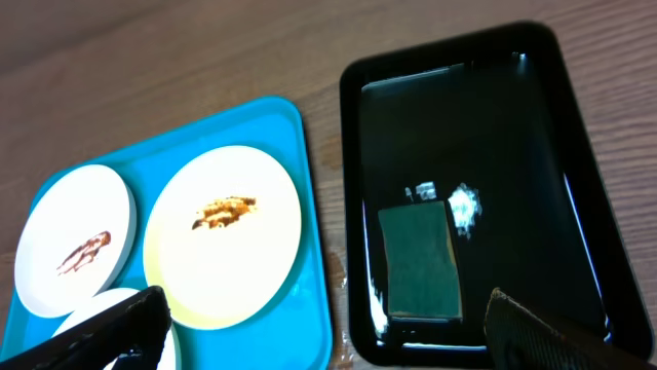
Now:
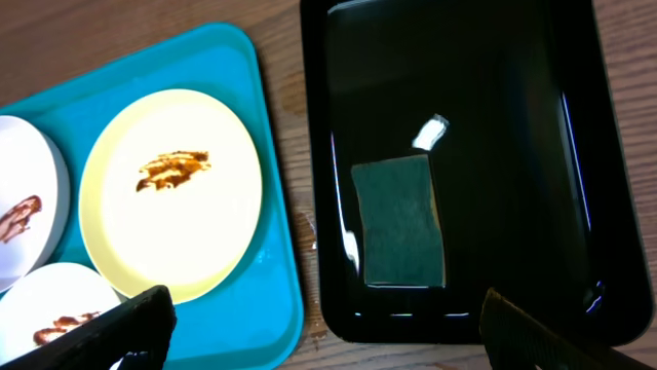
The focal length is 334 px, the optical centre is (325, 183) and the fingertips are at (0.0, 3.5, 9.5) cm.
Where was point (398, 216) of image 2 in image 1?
[418, 253]
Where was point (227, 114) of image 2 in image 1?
[275, 165]
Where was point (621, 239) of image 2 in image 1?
[620, 279]
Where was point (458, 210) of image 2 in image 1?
[472, 249]
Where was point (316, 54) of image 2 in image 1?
[351, 121]
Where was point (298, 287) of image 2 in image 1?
[328, 319]
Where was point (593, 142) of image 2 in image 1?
[587, 194]
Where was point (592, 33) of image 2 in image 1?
[575, 106]
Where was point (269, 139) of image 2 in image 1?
[309, 189]
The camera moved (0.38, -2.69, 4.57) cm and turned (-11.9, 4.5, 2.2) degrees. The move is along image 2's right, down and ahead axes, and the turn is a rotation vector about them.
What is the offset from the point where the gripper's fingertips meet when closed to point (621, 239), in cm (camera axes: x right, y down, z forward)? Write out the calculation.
Match in image 1: (620, 279)
Lens distortion: small
With the camera's turn undone = (620, 279) rotated by (11.9, -4.5, -2.2) degrees = (570, 194)
Parallax in x = 570 − 621 = -51 px
Pixels from centre = 570 − 325 = 245 px
Depth = (focal length × move right − pixels from centre × move ahead) / parallax = (334 × 0.38 − 245 × 4.57) / (-51) = (126.92 − 1119.65) / (-51) = -992.73 / (-51) = 19.5 cm
Right of the camera ≈ 17.5 cm
Down from the camera ≈ 3.3 cm
Offset = (right, down, depth) − fingertips = (17.5, 3.3, 19.5) − (0.0, 3.5, 9.5) = (17.5, -0.2, 10.0) cm
Between the fingers? no
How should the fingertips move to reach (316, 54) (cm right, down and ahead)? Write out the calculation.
Match in image 1: (351, 121)
Lens distortion: small
With the camera's turn undone = (351, 121) rotated by (11.9, -4.5, -2.2) degrees = (322, 45)
Parallax in y = 45 − 54 = -9 px, too small to triangulate
Depth ≈ 27.3 cm
Right of the camera = (x − centre x) × depth / focal length = (316 − 325) × 27.3 / 334 = -0.7 cm
Down from the camera = (y − centre y) × depth / focal length = (54 − 183) × 27.3 / 334 = -10.5 cm
Offset = (right, down, depth) − fingertips = (-0.7, -10.5, 27.3) − (0.0, 3.5, 9.5) = (-0.7, -14.0, 17.8) cm
Between the fingers? no
